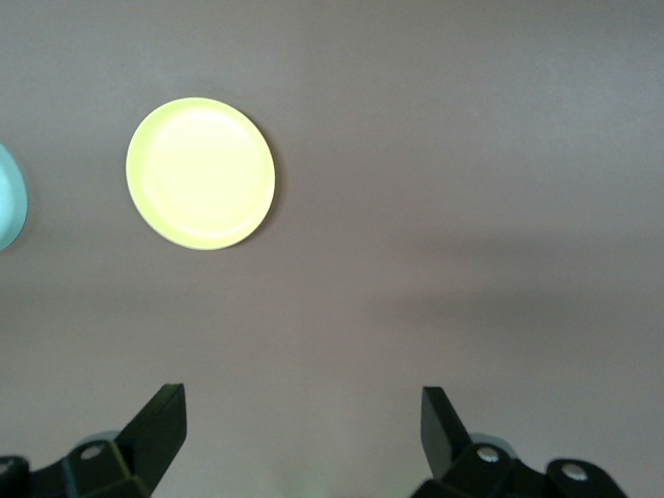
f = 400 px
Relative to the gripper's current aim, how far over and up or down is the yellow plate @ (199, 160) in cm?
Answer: left by 15.5 and up by 13.3
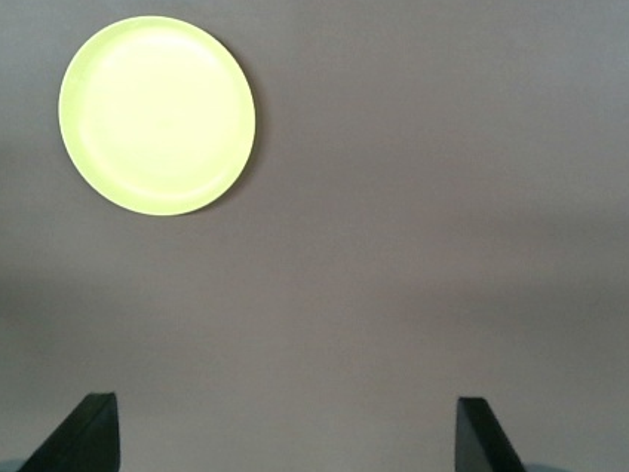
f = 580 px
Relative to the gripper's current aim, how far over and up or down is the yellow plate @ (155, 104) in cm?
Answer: left by 15.3 and up by 10.8
